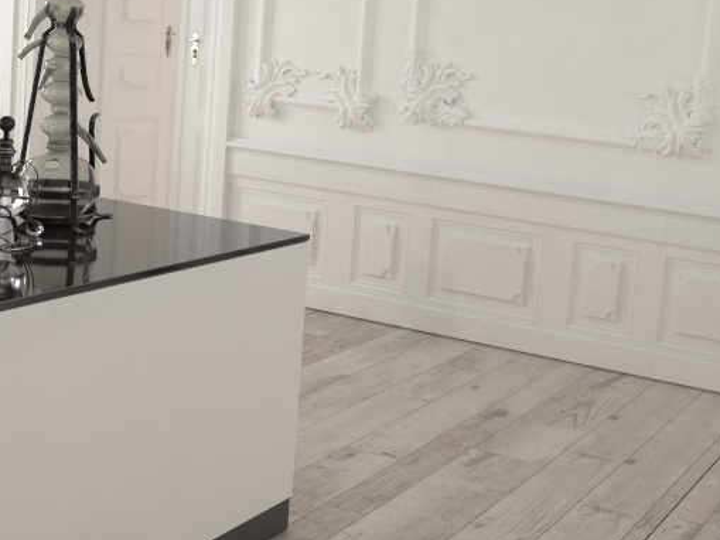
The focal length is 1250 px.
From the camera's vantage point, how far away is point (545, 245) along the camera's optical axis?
572cm

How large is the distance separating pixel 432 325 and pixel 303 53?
1506 mm

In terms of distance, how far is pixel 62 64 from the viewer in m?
3.41

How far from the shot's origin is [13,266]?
2969mm

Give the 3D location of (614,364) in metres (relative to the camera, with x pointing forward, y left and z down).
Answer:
(5.62, -1.15, 0.43)

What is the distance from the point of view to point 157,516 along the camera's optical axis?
10.6ft

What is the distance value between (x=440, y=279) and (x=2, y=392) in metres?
3.51

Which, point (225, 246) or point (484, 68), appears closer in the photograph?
point (225, 246)

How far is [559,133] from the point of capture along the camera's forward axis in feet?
18.3

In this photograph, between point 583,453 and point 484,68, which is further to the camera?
point 484,68

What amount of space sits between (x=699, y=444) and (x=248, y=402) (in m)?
2.04

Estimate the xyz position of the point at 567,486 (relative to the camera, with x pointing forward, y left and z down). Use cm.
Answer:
(424, -70, 73)

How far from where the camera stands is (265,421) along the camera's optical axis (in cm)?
358

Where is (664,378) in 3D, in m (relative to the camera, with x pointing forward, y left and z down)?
(5.50, -1.35, 0.48)

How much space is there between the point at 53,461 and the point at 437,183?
3351mm

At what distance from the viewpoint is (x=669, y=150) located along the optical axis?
17.4 feet

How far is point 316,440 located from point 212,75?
2.63m

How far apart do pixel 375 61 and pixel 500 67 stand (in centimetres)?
67

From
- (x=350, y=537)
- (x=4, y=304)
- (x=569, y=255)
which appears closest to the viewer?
(x=4, y=304)

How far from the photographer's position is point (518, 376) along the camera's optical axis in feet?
18.0

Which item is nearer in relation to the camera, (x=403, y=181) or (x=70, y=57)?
(x=70, y=57)

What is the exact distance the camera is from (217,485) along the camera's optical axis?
3431mm

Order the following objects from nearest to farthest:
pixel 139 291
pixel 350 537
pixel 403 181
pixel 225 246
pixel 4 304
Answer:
1. pixel 4 304
2. pixel 139 291
3. pixel 225 246
4. pixel 350 537
5. pixel 403 181
